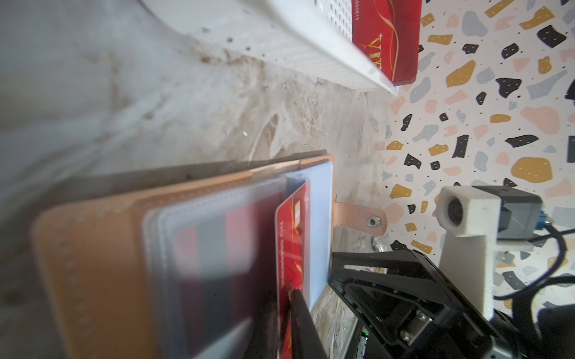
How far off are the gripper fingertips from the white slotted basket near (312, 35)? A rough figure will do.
Roughly 96 millimetres.

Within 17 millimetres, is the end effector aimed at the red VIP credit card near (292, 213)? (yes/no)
No.

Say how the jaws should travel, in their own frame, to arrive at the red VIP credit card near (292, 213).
Right: 4 millimetres; up: 36 millimetres; forward: 14 millimetres.

